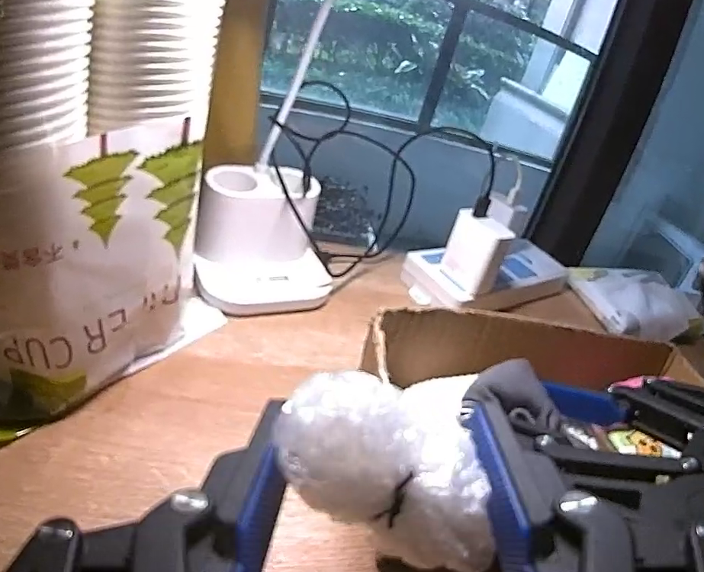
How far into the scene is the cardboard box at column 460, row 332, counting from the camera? Around 10.7 inches
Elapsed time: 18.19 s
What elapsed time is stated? 18.19 s
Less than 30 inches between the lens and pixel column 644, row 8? Yes
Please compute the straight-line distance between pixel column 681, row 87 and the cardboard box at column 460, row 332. Around 94.6 inches
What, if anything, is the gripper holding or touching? The gripper is holding a white, translucent, plastic-like bundle.
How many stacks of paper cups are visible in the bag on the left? Two stacks of cups are visible.
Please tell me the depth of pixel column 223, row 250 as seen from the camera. Around 13.3 inches
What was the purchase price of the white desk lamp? The photo cannot tell.
